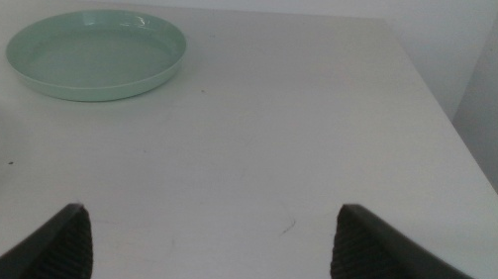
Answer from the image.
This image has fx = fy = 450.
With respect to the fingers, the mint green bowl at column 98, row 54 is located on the left.
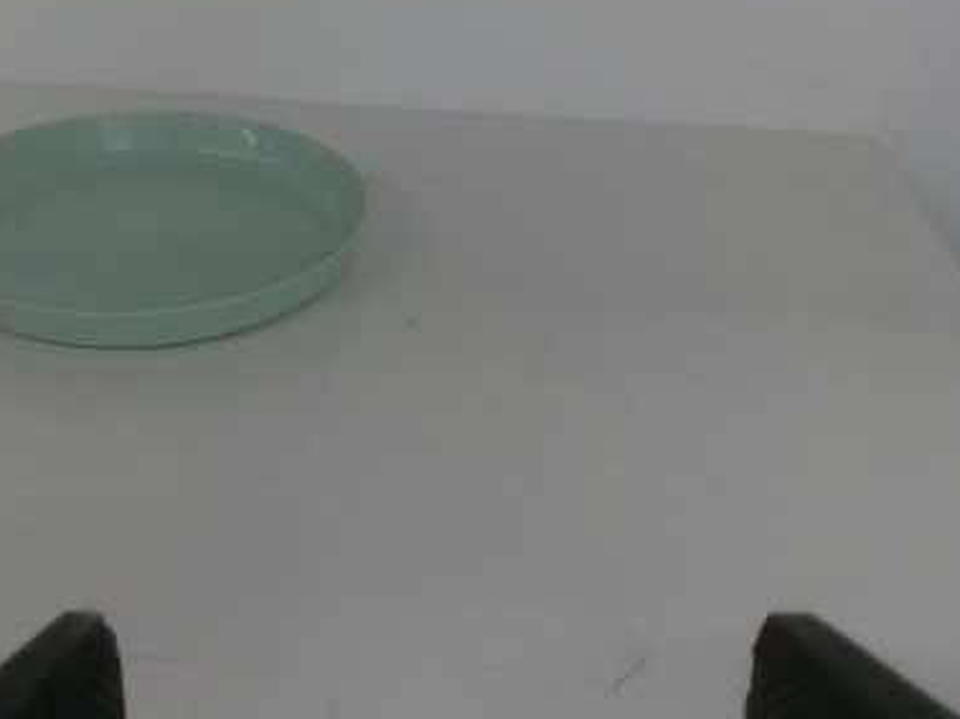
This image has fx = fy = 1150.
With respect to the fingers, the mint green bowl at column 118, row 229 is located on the left.
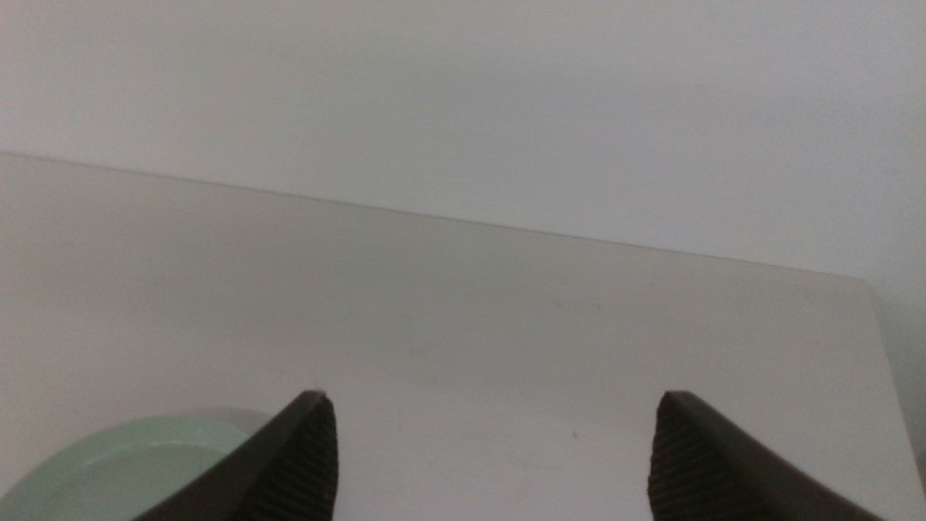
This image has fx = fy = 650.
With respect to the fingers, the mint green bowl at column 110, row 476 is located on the left.
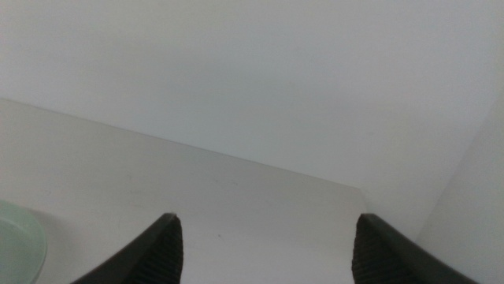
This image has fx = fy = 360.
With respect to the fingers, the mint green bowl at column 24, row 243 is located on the left.
